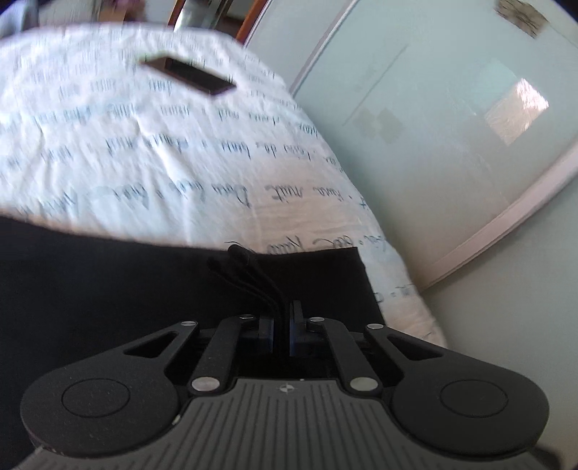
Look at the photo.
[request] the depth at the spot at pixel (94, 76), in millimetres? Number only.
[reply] 244
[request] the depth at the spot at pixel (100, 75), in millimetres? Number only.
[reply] 249
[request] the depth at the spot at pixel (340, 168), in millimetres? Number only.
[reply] 369
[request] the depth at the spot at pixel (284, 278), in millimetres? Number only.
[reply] 202
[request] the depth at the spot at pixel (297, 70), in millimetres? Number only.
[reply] 845
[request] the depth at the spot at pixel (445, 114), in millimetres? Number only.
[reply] 449
